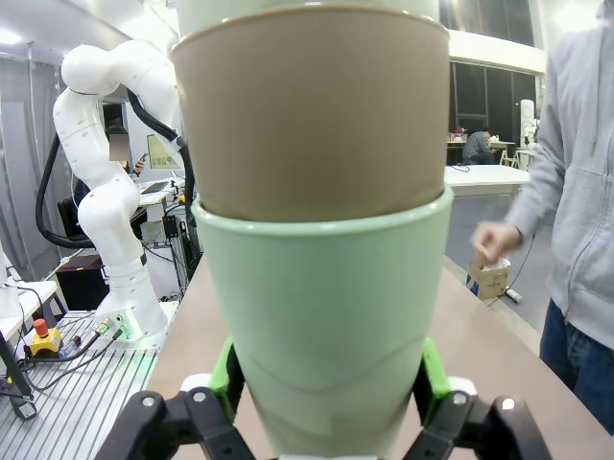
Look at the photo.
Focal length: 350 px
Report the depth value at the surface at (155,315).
About 82.6 centimeters.
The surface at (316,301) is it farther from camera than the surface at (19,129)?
Nope.
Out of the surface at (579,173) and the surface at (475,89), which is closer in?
The surface at (579,173).
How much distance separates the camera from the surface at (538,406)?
About 34.6 centimeters.
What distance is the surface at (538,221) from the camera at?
About 54.0 centimeters.
